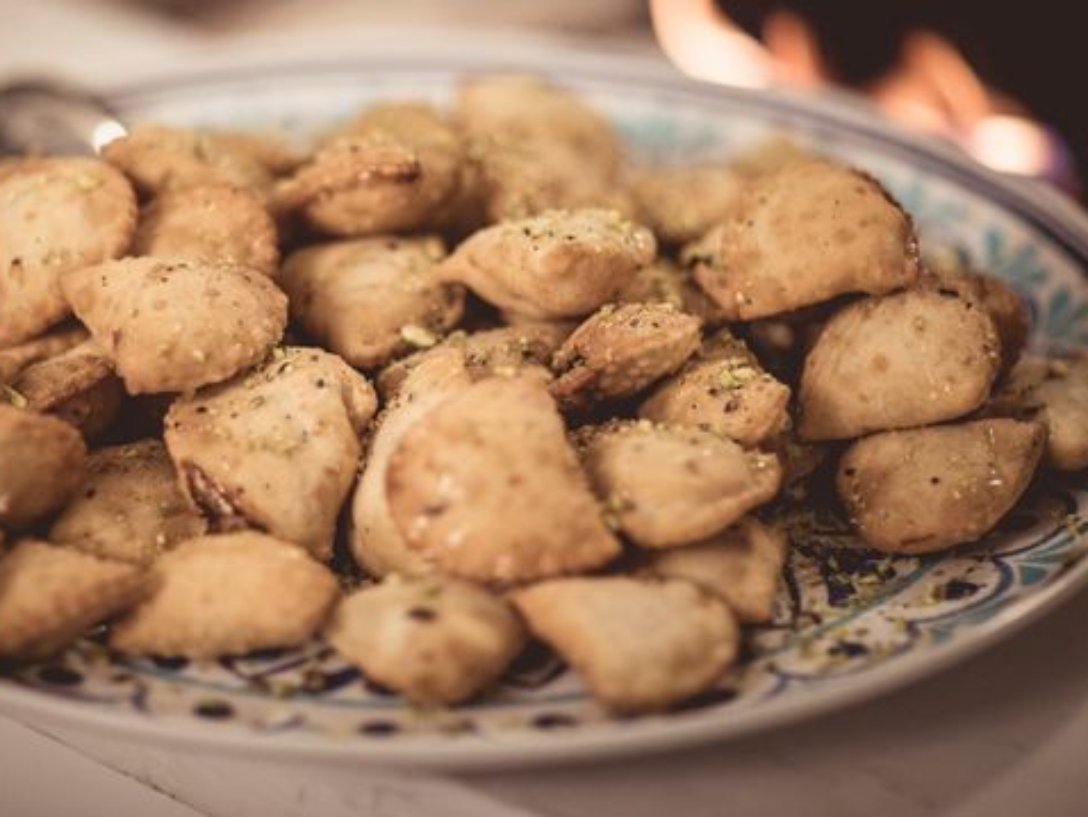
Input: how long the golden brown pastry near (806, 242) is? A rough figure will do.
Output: about 0.07 meters
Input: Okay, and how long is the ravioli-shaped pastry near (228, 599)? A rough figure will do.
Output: about 0.06 meters
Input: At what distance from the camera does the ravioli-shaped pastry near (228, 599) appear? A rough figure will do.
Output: about 0.62 meters
